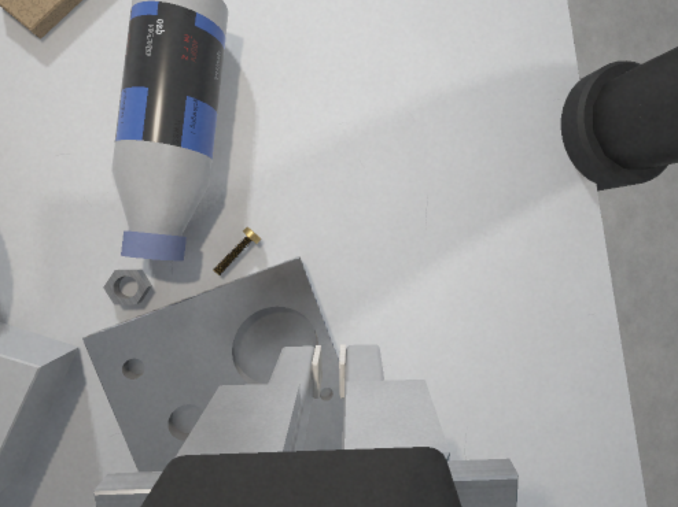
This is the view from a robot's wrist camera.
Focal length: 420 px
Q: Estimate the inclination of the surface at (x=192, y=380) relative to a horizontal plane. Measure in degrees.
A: roughly 0°
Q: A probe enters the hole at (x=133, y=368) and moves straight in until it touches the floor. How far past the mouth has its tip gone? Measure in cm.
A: roughly 1cm
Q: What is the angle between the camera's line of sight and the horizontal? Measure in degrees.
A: roughly 81°
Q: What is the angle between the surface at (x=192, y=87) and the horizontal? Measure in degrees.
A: roughly 36°
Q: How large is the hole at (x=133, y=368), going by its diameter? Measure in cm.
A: roughly 1cm
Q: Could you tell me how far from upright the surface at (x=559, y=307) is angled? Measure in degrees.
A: roughly 90°
